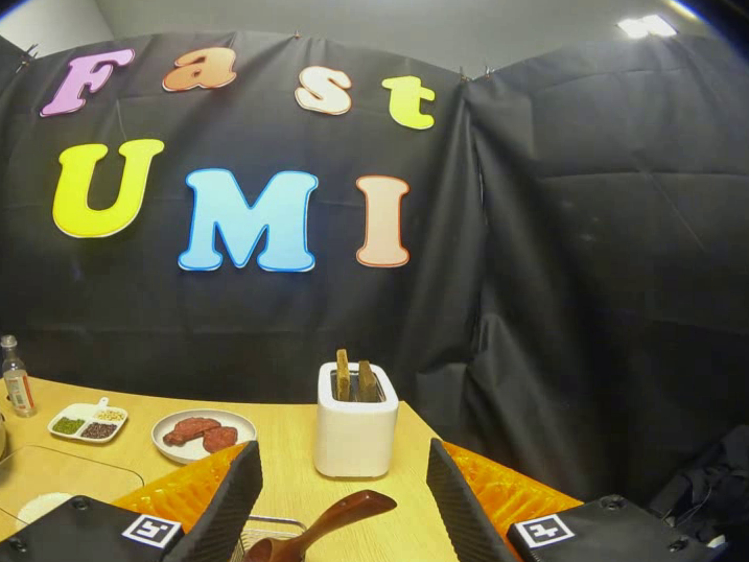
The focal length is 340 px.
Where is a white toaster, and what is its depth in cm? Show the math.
Position in the image: (354, 434)
Opposite edges: (316, 418), (395, 423)
Apparent span = sqrt((395 - 316)**2 + (423 - 418)**2) = 79 px
True span ~ 11.3 cm
Distance = focal length * true span / apparent span = 340 * 11.3 / 79 = 48.6 cm
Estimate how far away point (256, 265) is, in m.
0.833
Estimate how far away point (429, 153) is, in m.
0.935
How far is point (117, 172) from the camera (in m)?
0.682
